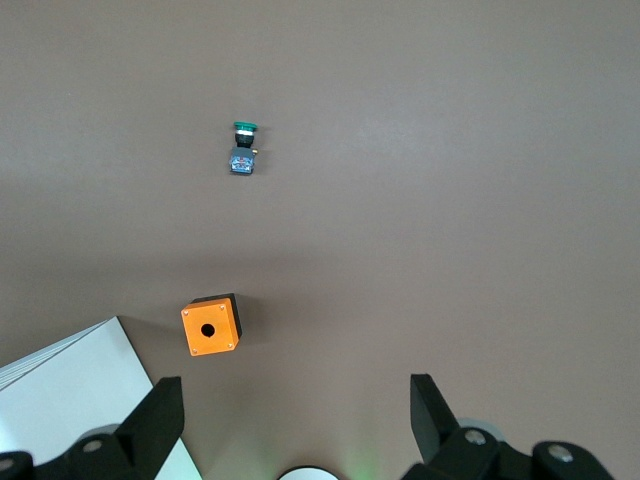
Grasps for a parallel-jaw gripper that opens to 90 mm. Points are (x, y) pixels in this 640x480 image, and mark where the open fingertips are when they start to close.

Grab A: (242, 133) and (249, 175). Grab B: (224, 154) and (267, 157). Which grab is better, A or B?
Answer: B

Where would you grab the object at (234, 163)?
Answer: [[224, 156], [264, 164]]

